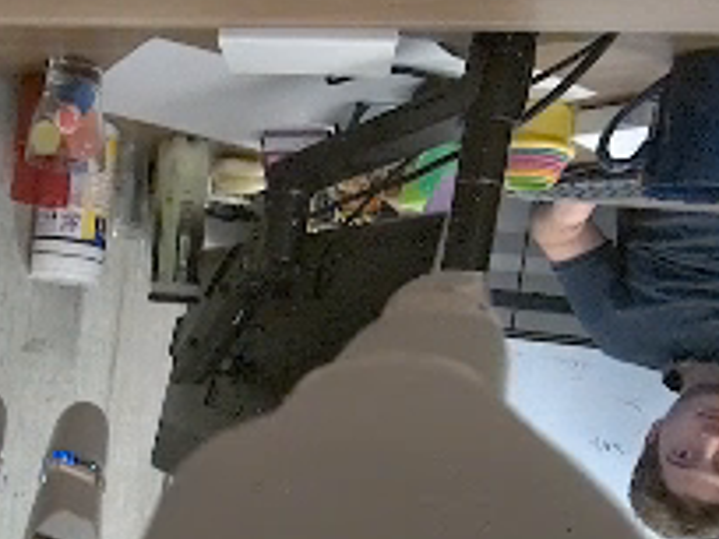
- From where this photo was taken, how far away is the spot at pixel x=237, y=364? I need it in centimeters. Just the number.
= 102.7
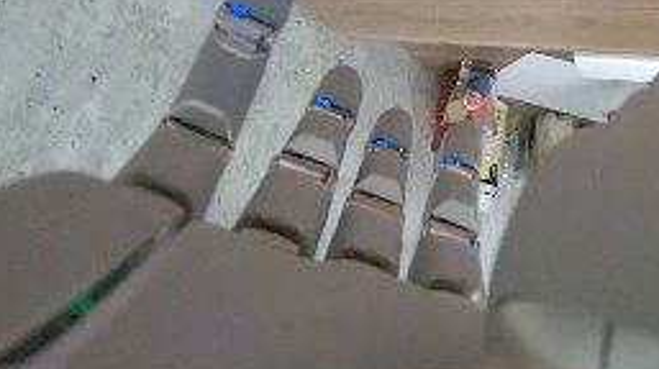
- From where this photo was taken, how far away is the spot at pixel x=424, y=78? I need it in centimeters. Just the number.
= 99.5
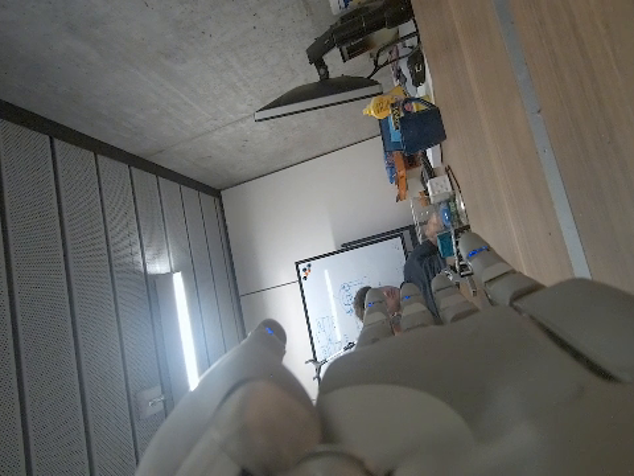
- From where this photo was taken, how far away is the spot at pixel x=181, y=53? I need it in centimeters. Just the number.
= 127.9
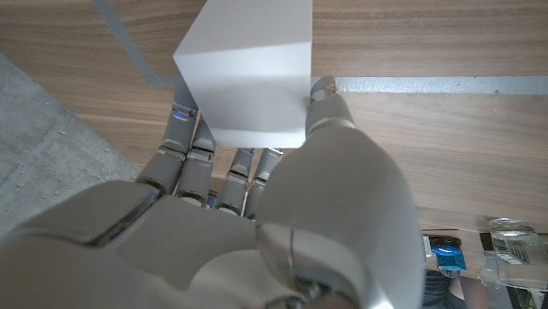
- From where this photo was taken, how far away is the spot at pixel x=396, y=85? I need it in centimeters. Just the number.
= 21.5
